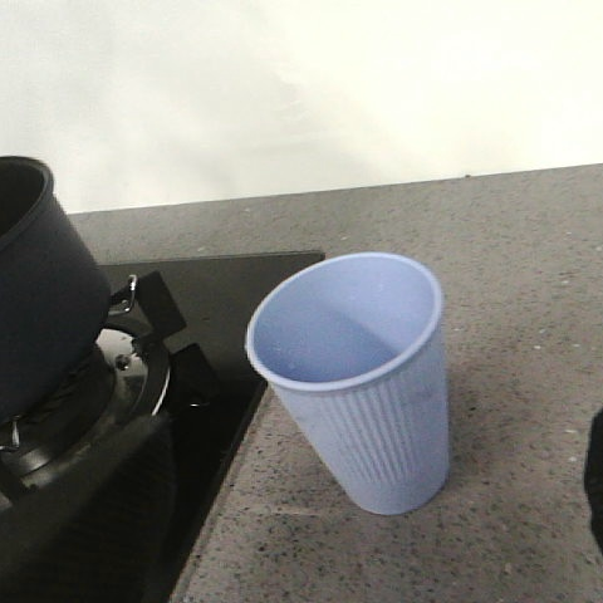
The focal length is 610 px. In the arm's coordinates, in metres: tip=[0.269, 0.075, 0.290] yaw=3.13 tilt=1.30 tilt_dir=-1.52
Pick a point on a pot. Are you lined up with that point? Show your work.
Pot: at (44, 289)
Going straight down, the gripper lands: below the picture
Error right in the picture ≈ -0.183 m
Error up in the picture ≈ 0.177 m
Picture right, in the arm's axes = (cos(yaw), sin(yaw)) = (cos(3.13), sin(3.13)) = (-1.000, 0.012)
Picture up, in the arm's axes = (-sin(yaw), cos(yaw)) = (-0.012, -1.000)
Move = error right × picture right + error up × picture up = -0.183 × (-1.000, 0.012) + 0.177 × (-0.012, -1.000) = (0.181, -0.179) m
Target = tip + move = (0.269, 0.075) + (0.181, -0.179) = (0.450, -0.104) m
Length of the move = √(0.181² + (-0.179)²) = 0.255 m
Lined up (within 0.02 m)? 0.255 ≥ 0.02, so no
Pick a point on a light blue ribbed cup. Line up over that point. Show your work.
Light blue ribbed cup: at (346, 338)
Going straight down, the gripper lands: below the picture
Error right in the picture ≈ -0.043 m
Error up in the picture ≈ 0.151 m
Picture right, in the arm's axes = (cos(yaw), sin(yaw)) = (cos(3.13), sin(3.13)) = (-1.000, 0.012)
Picture up, in the arm's axes = (-sin(yaw), cos(yaw)) = (-0.012, -1.000)
Move = error right × picture right + error up × picture up = -0.043 × (-1.000, 0.012) + 0.151 × (-0.012, -1.000) = (0.041, -0.152) m
Target = tip + move = (0.269, 0.075) + (0.041, -0.152) = (0.310, -0.077) m
Length of the move = √(0.041² + (-0.152)²) = 0.157 m
Lined up already (within 0.02 m)? 0.157 ≥ 0.02, so no
